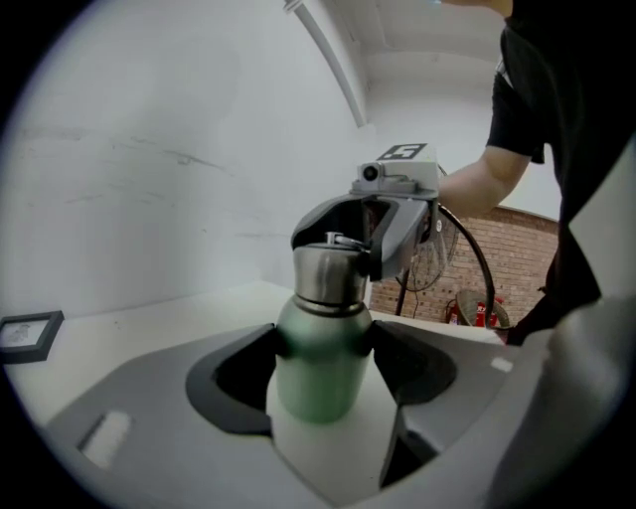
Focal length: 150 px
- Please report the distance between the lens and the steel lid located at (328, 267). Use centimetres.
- 8.8cm.
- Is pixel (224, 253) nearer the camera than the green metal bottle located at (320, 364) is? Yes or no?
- No.
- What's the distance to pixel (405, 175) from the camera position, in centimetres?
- 13.3cm.
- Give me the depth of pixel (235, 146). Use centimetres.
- 30.1cm.
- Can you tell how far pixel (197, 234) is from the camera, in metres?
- 0.267m.
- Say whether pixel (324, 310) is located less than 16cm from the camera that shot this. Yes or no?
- Yes.
